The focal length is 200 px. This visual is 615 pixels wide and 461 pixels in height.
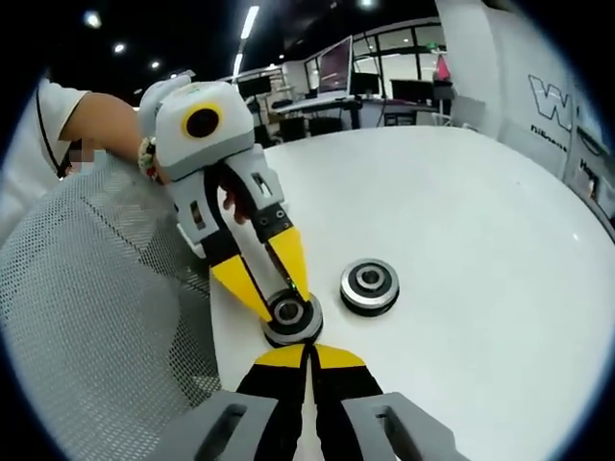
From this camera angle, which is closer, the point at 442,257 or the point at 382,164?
the point at 442,257

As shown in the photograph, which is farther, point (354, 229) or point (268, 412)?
point (354, 229)

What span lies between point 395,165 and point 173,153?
1.125ft

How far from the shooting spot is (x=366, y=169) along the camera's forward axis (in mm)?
324

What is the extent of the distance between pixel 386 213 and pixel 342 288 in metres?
0.127

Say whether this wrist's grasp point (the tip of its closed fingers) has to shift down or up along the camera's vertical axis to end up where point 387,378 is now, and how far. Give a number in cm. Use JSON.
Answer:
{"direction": "down", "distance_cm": 2.3}

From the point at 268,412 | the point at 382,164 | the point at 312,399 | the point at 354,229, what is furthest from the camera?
the point at 382,164

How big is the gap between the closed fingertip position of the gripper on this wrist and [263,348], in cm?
3.9

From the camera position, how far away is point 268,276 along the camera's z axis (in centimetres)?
18.0

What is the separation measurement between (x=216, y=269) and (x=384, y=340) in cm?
12.1

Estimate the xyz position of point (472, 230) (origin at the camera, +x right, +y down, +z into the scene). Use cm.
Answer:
(19.0, -1.6, 18.2)

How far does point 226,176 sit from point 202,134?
0.150 ft

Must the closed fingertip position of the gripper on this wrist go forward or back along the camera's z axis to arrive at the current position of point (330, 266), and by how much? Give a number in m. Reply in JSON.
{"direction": "forward", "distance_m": 0.053}

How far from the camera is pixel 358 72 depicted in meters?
1.826

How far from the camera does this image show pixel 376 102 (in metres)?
1.609

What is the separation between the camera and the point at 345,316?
5.53 inches

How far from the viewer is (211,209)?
133 millimetres

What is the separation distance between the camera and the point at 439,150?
1.292 feet

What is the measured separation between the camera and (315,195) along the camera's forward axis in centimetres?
27.5

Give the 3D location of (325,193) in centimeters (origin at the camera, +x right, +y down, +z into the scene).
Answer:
(2.1, -7.1, 27.7)

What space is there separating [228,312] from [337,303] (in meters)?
0.091

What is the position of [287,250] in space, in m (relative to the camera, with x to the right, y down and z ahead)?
(-0.014, 0.004, 0.131)

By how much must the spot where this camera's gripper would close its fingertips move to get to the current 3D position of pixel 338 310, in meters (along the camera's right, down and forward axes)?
(0.017, -0.012, 0.019)

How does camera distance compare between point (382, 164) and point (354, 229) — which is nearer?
point (354, 229)

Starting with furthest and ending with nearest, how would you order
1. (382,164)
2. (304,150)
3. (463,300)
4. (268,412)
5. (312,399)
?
(304,150), (382,164), (463,300), (312,399), (268,412)

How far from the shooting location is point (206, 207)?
5.06 inches

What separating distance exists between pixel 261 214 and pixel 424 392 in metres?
0.162
